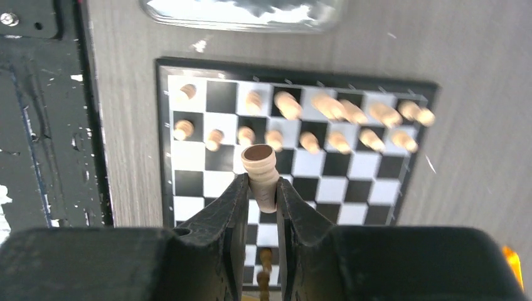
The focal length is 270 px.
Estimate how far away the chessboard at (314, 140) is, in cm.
28.5
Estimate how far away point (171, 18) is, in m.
0.245
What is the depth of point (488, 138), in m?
0.315
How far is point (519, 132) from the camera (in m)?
0.315
